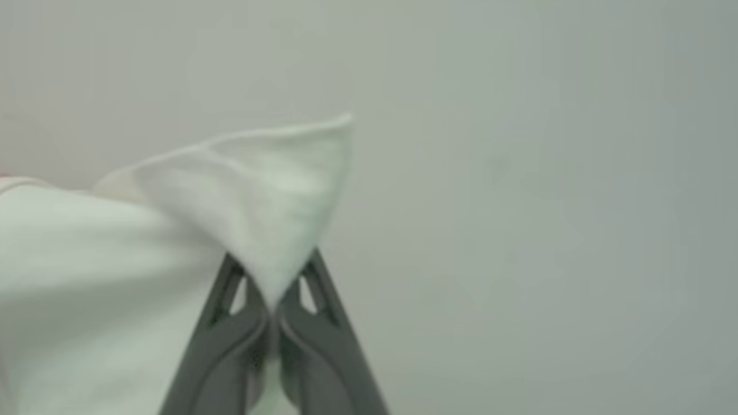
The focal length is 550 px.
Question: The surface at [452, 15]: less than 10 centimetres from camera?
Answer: no

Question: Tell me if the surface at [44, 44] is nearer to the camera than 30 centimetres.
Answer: yes

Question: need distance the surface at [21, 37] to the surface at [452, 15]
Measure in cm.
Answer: 18.5 centimetres

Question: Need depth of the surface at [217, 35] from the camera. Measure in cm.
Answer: 22.0 centimetres

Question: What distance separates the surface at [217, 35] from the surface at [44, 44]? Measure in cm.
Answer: 7.6 centimetres

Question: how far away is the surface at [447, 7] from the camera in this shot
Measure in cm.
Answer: 24.0 centimetres

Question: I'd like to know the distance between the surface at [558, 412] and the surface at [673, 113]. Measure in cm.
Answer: 14.7 centimetres

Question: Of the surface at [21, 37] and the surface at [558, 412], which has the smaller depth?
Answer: the surface at [21, 37]

